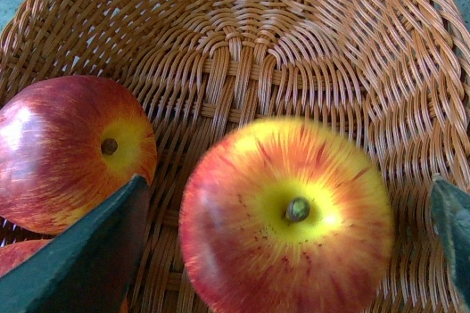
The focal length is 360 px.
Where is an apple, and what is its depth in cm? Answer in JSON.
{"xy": [286, 222], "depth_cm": 10.7}
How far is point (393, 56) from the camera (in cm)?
19.7
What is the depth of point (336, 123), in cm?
20.7
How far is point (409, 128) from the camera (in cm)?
17.5
